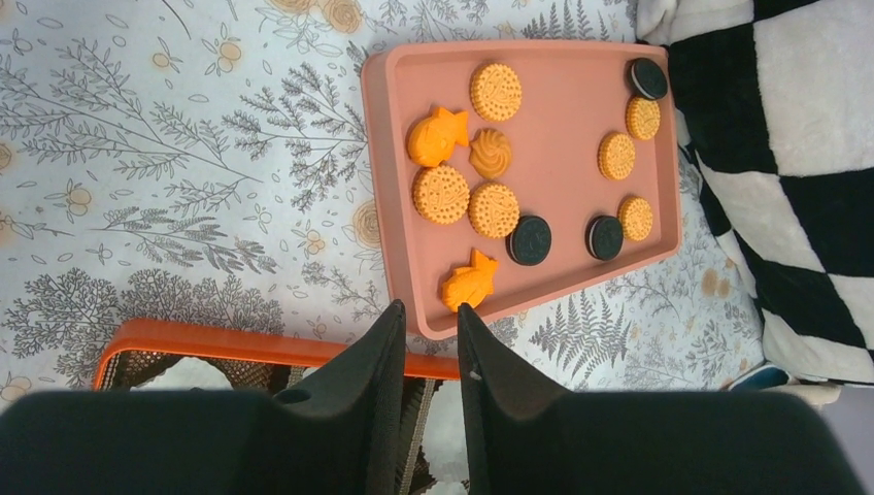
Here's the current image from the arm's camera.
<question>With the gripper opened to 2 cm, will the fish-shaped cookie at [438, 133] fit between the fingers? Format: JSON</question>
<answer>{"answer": false}</answer>
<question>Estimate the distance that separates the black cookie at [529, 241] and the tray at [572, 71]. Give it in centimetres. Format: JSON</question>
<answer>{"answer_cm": 17.2}</answer>
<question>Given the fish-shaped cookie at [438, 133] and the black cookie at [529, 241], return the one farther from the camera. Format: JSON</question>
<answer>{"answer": "black cookie"}</answer>
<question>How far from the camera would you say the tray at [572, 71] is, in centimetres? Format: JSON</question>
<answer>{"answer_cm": 42.3}</answer>
